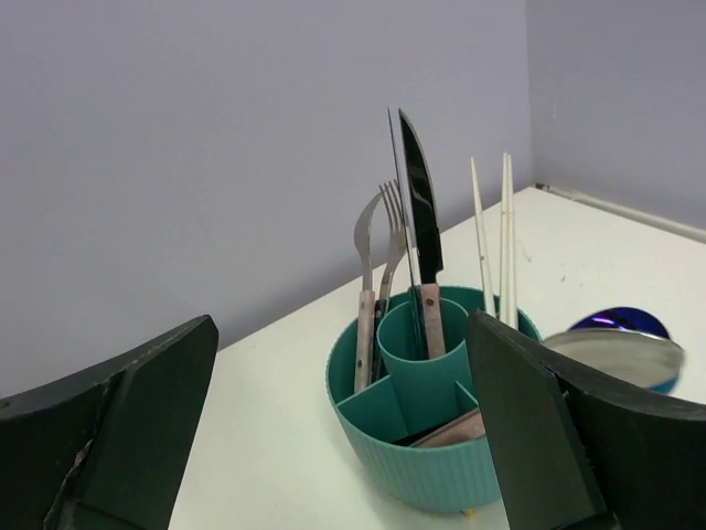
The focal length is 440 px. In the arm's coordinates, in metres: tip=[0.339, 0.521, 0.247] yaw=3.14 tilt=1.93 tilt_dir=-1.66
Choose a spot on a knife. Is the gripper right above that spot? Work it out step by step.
Knife: at (427, 236)
Where the gripper would land: below the image
Offset right in the image: about 0.043 m
Offset up in the image: about 0.140 m
Image right, in the arm's axes = (cos(yaw), sin(yaw)) = (cos(3.14), sin(3.14)) = (-1.000, 0.002)
Image up, in the arm's axes = (-sin(yaw), cos(yaw)) = (-0.002, -1.000)
Move = offset right * image right + offset up * image up = 0.043 * (-1.000, 0.002) + 0.140 * (-0.002, -1.000) = (-0.043, -0.140) m
New position = tip + move = (0.339, 0.521) + (-0.043, -0.140) = (0.296, 0.381) m
Length of the move = sqrt((-0.043)^2 + (-0.140)^2) = 0.146 m
Lined up (within 0.02 m)? 0.146 >= 0.02, so no
